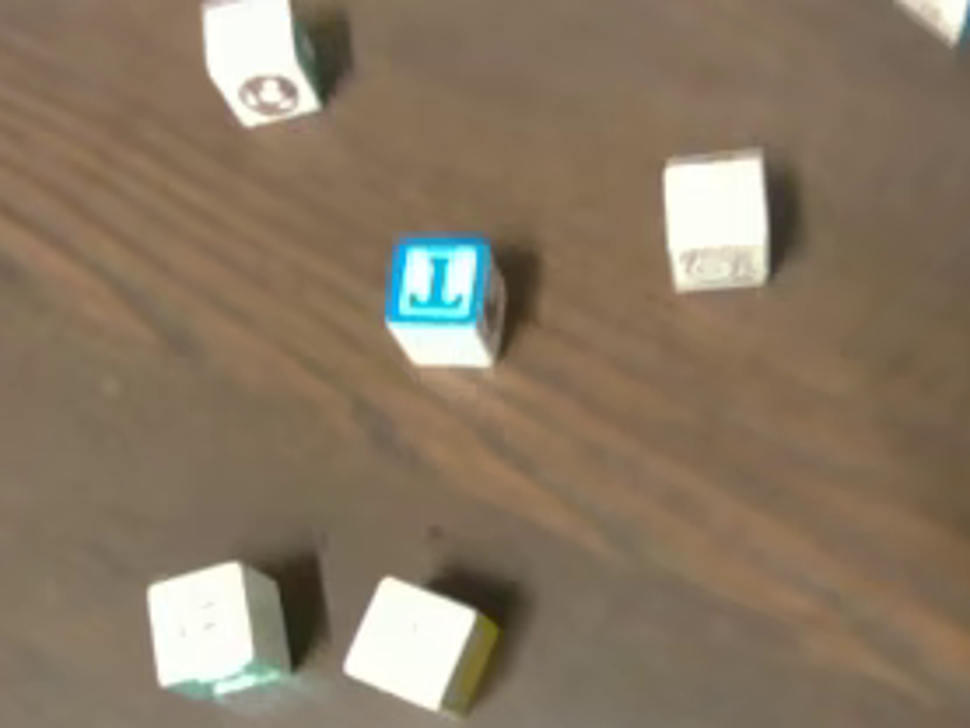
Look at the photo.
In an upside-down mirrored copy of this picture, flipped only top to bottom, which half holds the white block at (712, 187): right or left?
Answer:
Right
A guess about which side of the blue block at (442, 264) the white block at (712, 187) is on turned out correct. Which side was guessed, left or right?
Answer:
Right
